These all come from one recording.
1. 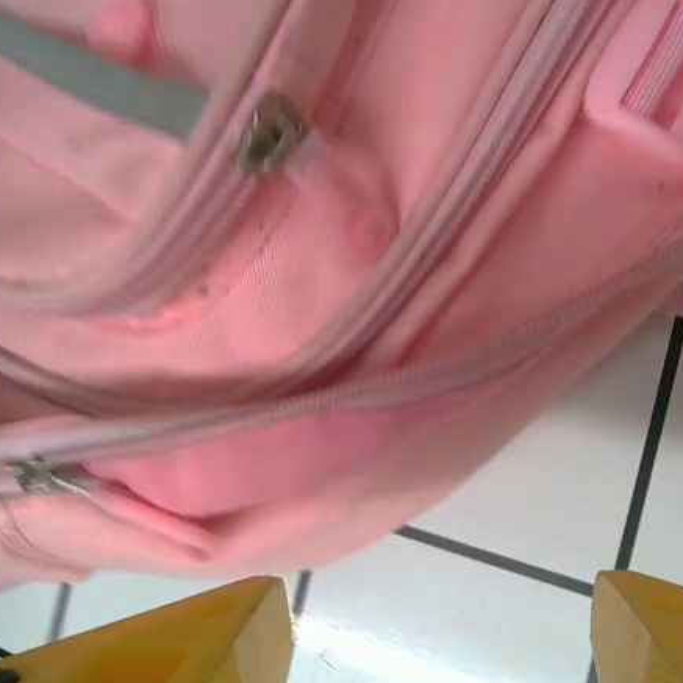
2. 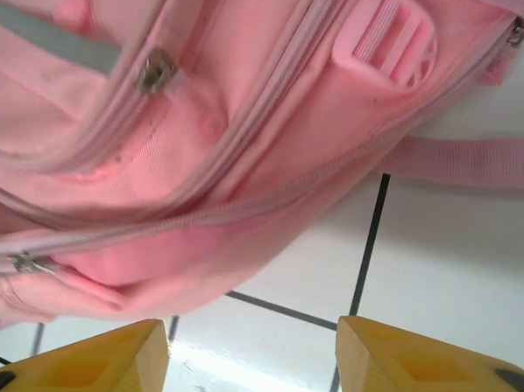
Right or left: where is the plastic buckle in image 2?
right
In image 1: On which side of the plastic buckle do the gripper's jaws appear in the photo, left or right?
left
